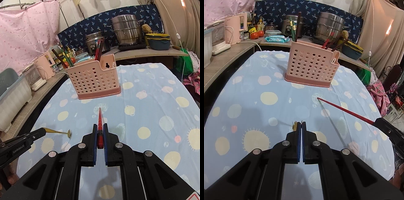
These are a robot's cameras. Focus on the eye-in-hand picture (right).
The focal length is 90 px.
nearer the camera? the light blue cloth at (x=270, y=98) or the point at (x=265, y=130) point at (x=265, y=130)
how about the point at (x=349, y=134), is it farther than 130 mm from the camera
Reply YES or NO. YES
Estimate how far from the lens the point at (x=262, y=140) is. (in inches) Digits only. 7.2
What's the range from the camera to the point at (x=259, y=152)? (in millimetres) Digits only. 63
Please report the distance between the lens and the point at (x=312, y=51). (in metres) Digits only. 0.263
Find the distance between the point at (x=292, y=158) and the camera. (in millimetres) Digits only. 64
